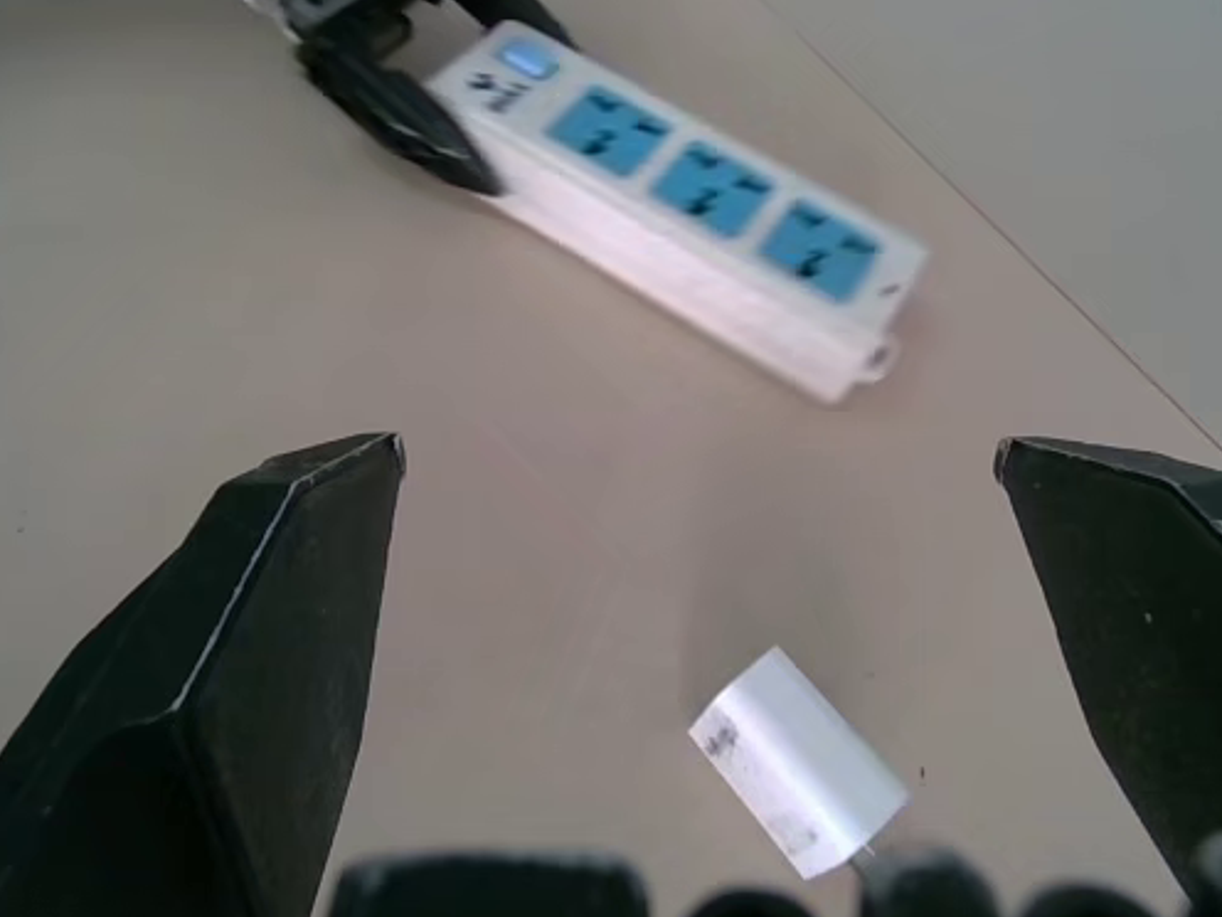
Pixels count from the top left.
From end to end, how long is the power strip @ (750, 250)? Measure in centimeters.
about 17.8 cm
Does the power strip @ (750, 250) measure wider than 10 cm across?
no
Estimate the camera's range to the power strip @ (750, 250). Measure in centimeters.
about 32.3 cm
